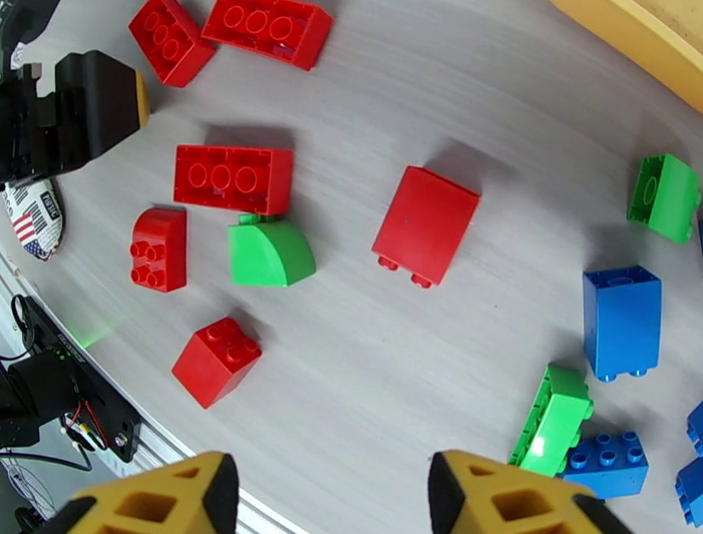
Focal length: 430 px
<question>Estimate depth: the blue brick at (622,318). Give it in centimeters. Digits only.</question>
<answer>14.0</answer>
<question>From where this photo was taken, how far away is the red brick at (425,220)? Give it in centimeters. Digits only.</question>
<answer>16.2</answer>
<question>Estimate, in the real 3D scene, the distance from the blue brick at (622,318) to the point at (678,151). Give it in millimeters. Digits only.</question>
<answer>86</answer>
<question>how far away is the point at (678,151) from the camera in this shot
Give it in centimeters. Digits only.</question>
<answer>14.2</answer>
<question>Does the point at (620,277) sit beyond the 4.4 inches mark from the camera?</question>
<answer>Yes.</answer>
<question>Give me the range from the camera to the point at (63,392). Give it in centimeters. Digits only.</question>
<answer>29.4</answer>
